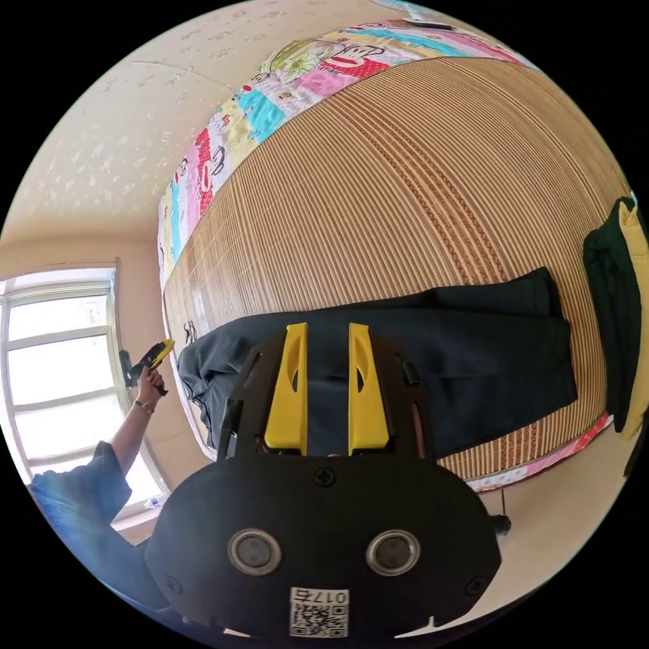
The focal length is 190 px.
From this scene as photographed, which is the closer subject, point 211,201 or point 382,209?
point 382,209

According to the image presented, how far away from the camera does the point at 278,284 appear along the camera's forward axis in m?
0.368

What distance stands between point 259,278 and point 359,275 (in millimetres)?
234

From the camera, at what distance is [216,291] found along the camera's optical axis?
50.5 centimetres

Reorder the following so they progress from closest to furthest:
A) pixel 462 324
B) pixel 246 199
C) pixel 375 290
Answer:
pixel 462 324, pixel 375 290, pixel 246 199

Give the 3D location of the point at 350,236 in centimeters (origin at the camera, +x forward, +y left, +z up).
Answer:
(28.1, -3.9, 15.4)

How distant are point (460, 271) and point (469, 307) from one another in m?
0.052

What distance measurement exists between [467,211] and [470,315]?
0.492ft

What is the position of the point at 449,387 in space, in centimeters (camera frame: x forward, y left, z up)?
(21.4, -16.5, -7.3)

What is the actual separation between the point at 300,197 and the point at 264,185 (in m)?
0.140

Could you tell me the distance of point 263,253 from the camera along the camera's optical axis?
38.3cm

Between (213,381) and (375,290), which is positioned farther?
(213,381)

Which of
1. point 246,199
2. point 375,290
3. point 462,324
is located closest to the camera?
point 462,324

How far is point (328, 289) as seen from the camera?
311 millimetres

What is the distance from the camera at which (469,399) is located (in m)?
0.200

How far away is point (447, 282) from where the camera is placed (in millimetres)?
217

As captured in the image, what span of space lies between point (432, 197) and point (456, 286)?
0.139m

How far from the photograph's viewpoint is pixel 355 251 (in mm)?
281

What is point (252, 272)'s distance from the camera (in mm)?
409

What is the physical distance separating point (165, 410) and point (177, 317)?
3.139 ft

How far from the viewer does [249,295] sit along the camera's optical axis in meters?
0.419

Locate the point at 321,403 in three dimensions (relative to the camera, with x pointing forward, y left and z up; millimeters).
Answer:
(309, 8, -123)
